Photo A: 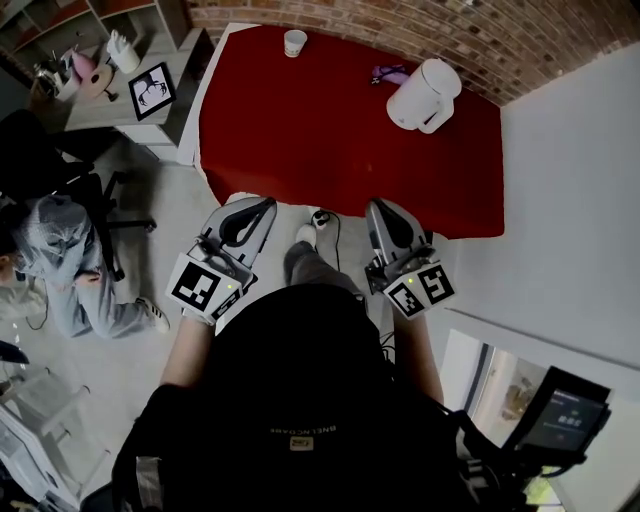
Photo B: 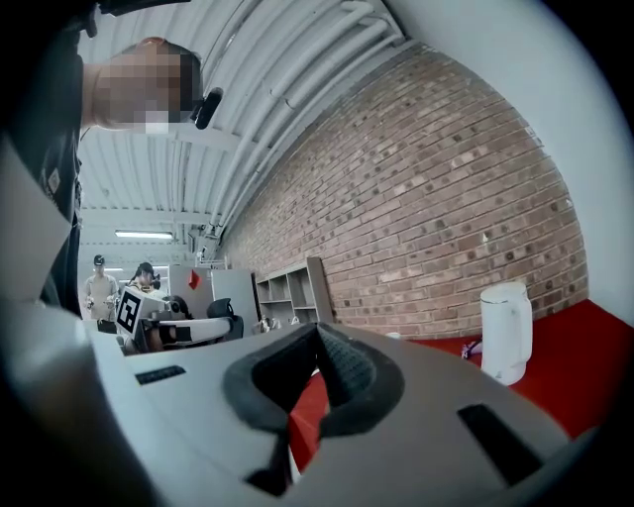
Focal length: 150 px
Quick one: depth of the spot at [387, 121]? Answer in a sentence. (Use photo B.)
I'd say 672 mm.
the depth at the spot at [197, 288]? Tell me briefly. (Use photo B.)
Estimated at 1217 mm.
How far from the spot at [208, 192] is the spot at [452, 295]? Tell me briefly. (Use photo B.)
Estimated: 2991 mm.
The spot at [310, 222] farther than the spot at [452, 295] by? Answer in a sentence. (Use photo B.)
I'd say 610 mm.
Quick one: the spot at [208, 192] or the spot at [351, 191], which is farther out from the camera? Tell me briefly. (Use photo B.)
Probably the spot at [208, 192].
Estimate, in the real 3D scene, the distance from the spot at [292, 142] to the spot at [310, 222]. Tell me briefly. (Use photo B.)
Estimated: 913 mm.
